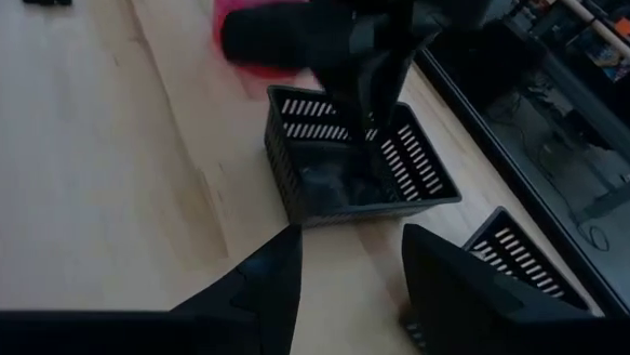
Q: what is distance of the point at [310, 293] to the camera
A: The depth of the point at [310, 293] is 24.7 centimeters.
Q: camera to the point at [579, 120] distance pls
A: Relative to the camera, the point at [579, 120] sits at a depth of 256.8 centimeters.
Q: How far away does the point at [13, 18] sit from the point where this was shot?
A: The z-distance from the camera to the point at [13, 18] is 26.2 centimeters.
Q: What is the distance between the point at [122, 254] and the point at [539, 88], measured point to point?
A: The distance separating the point at [122, 254] and the point at [539, 88] is roughly 311.5 centimeters.
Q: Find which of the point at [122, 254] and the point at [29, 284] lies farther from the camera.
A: Of the point at [122, 254] and the point at [29, 284], the one farther from the camera is the point at [122, 254].
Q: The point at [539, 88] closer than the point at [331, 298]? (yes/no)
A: No.
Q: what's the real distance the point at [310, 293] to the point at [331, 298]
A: As the crow flies, the point at [310, 293] to the point at [331, 298] is 1.6 centimeters.
